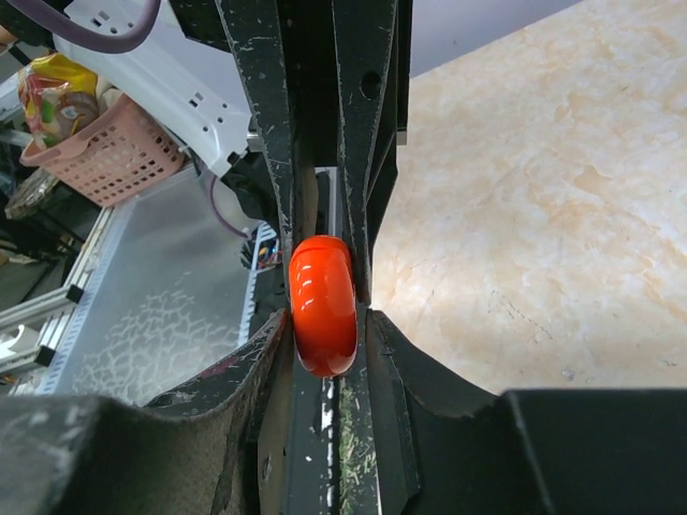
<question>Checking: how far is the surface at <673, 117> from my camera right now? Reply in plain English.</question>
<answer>Looks like 408 millimetres.</answer>
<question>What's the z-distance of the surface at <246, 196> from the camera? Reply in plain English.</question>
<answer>Roughly 464 millimetres from the viewpoint.</answer>
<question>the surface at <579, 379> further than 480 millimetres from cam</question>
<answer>No.</answer>
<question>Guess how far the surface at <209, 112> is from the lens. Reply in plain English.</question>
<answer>Somewhere near 425 millimetres.</answer>
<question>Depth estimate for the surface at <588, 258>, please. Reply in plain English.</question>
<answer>The depth is 367 millimetres.</answer>
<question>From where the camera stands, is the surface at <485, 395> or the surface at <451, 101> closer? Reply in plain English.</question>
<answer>The surface at <485, 395> sits closer.</answer>
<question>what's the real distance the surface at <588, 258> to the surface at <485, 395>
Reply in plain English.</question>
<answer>Estimated: 348 millimetres.</answer>
